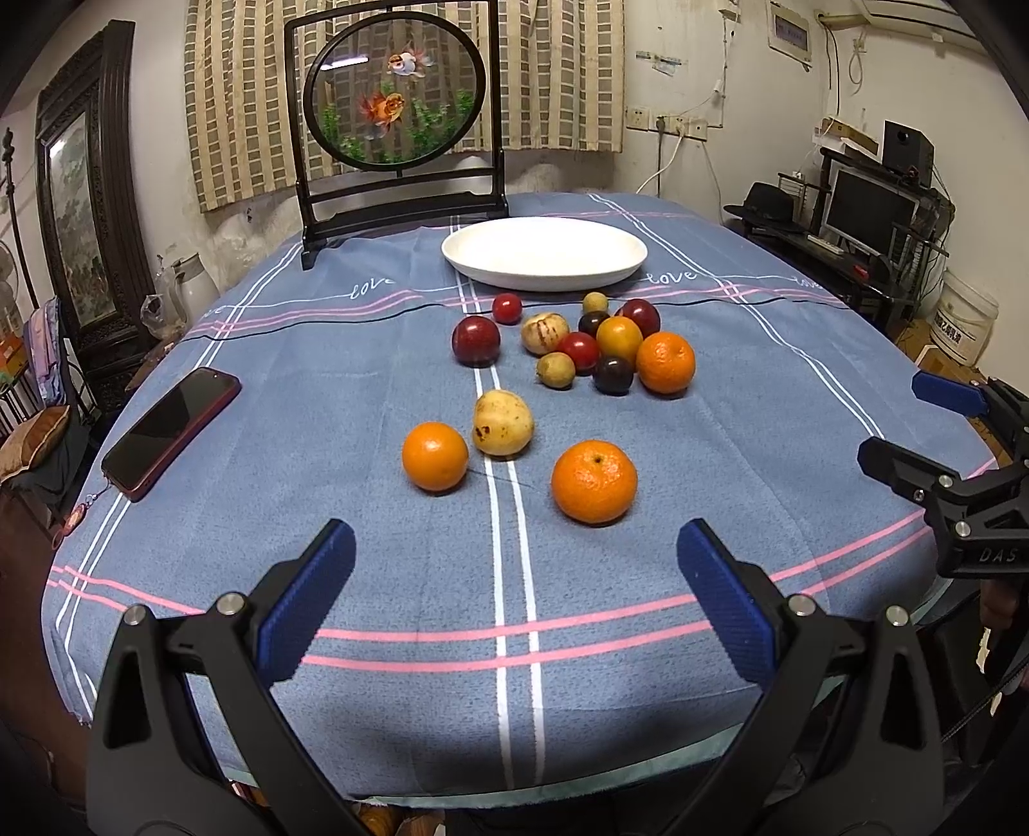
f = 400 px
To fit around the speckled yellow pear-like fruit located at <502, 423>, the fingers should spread 4cm.
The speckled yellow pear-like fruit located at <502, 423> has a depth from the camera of 22cm.
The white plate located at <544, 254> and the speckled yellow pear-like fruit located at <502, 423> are 35cm apart.
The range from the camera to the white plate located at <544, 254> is 49cm.
